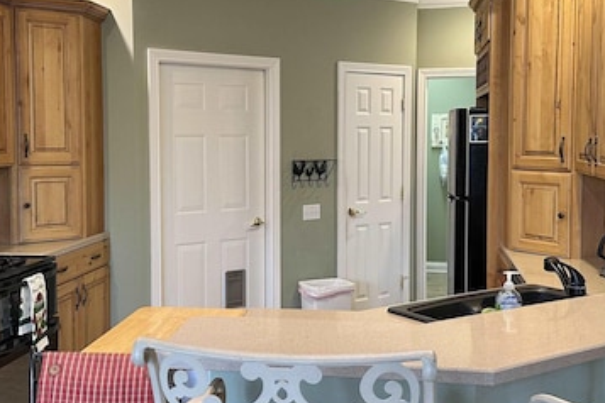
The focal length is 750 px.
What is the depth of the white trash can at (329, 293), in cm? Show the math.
Edges: (297, 290), (355, 290)
Actual span ~ 41.4 cm
Span in pixels = 355 - 297 = 58 px
Depth = focal length * actual span / span in pixels = 750 * 41.4 / 58 = 535.3 cm
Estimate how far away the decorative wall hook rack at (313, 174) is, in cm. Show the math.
Edges: (291, 171), (334, 171)
Actual span ~ 31.8 cm
Span in pixels = 334 - 291 = 43 px
Depth = focal length * actual span / span in pixels = 750 * 31.8 / 43 = 554.7 cm
